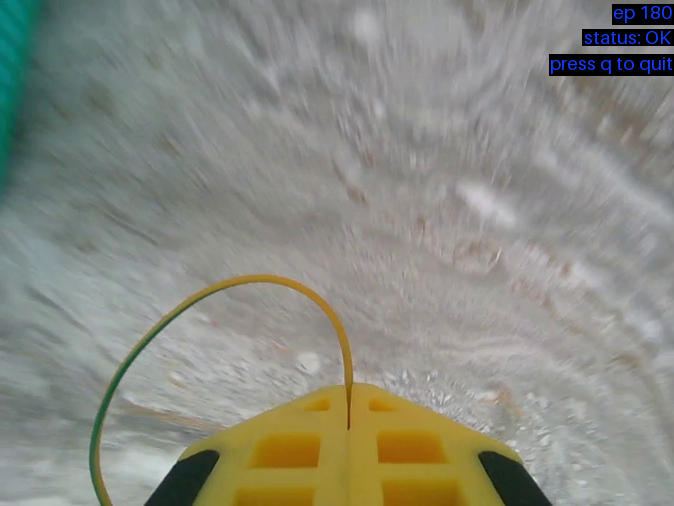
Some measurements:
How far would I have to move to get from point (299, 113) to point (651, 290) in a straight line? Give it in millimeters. 192
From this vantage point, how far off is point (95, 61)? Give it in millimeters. 209
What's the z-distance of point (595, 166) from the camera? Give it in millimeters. 205
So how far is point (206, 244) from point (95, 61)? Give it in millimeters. 113
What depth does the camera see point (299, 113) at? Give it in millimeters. 207
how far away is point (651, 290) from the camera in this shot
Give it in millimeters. 197
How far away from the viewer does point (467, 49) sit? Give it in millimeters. 212
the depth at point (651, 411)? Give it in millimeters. 190
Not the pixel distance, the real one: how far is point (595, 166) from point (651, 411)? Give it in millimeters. 119
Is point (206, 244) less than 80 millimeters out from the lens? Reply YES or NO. NO
